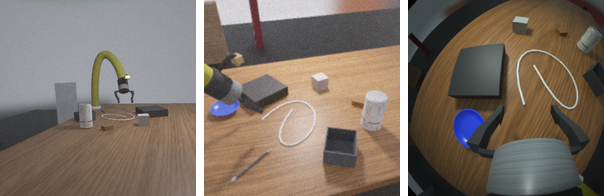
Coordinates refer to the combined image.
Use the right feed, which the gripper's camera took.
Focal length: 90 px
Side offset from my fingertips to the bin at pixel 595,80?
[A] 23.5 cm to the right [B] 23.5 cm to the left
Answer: A
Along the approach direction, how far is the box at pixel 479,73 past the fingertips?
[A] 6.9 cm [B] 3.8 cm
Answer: A
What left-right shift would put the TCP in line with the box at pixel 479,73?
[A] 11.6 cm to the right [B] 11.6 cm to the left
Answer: B
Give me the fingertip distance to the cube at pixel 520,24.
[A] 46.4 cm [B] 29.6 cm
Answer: B
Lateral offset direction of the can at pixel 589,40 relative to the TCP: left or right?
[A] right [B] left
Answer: A
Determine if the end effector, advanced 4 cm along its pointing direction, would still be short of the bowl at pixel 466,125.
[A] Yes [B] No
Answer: B
